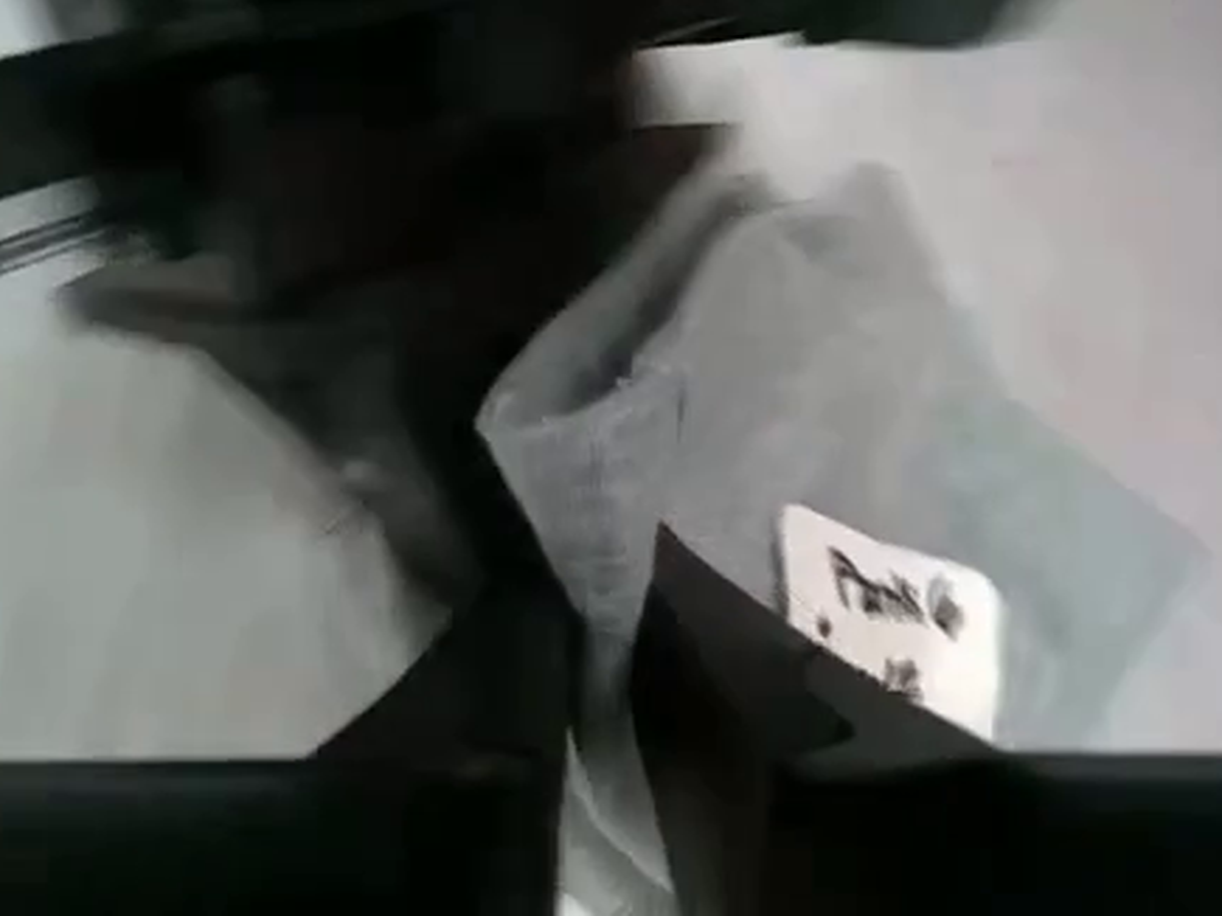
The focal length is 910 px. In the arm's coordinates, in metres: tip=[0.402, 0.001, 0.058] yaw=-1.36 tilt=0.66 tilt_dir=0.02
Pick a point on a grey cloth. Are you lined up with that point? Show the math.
Grey cloth: at (757, 380)
Going straight down, the gripper lands at: (517, 605)
Gap right in the image ≈ 0.046 m
Gap up in the image ≈ 0.042 m
Image right, in the arm's axes = (cos(yaw), sin(yaw)) = (cos(-1.36), sin(-1.36)) = (0.209, -0.978)
Image up, in the arm's axes = (-sin(yaw), cos(yaw)) = (0.978, 0.209)
Move = gap right * image right + gap up * image up = 0.046 * (0.209, -0.978) + 0.042 * (0.978, 0.209) = (0.051, -0.036) m
Goal = tip + move = (0.402, 0.001) + (0.051, -0.036) = (0.453, -0.035) m
Distance to move = sqrt(0.051^2 + (-0.036)^2) = 0.062 m
Lined up (within 0.02 m)? 0.062 >= 0.02, so no
